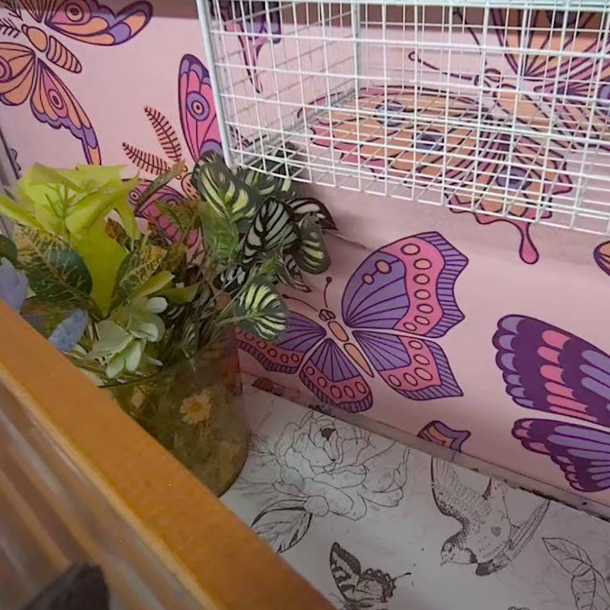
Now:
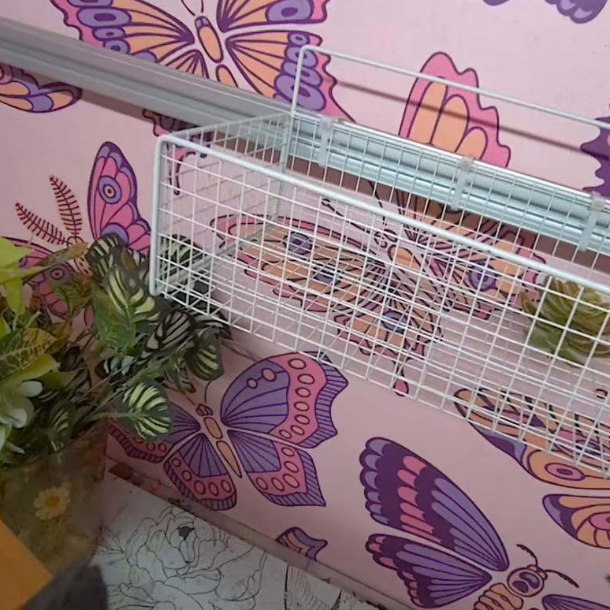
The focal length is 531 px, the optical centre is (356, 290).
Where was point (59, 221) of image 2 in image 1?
[161, 152]
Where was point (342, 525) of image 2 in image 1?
[484, 413]
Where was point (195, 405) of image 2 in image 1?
[316, 311]
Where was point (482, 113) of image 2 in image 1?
out of view
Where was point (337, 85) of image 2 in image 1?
out of view
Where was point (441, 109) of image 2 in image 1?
out of view
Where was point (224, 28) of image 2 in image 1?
out of view
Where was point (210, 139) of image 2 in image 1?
[280, 18]
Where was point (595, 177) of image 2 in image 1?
out of view
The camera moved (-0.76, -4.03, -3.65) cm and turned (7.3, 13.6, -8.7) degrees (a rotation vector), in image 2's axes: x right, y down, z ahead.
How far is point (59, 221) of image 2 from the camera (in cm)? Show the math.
Same point in image 1: (161, 152)
Lens distortion: small, but non-square pixels can throw off triangulation
Estimated depth ≈ 54.2 cm
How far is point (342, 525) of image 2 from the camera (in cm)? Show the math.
Same point in image 1: (484, 413)
Lens distortion: small, but non-square pixels can throw off triangulation
Estimated depth ≈ 55.0 cm
